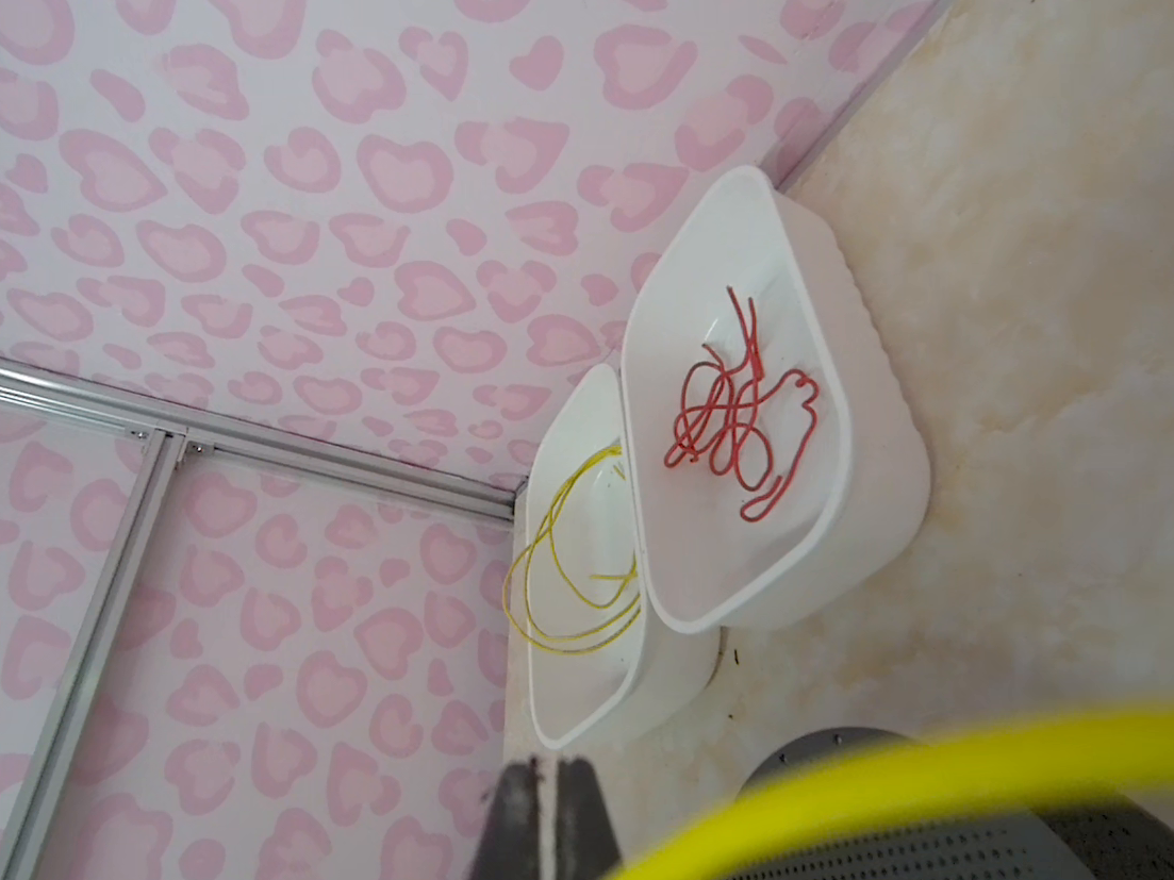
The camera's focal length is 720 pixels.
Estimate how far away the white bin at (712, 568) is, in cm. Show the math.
Actual size ≈ 24.5 cm
Edge pixels: (739, 168), (798, 618)
Apparent size = √((798 - 739)² + (618 - 168)²) = 454 px
Distance = focal length · actual size / apparent size = 720 · 24.5 / 454 = 38.9 cm
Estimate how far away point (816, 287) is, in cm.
35.2
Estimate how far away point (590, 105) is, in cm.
49.7
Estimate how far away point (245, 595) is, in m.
0.760
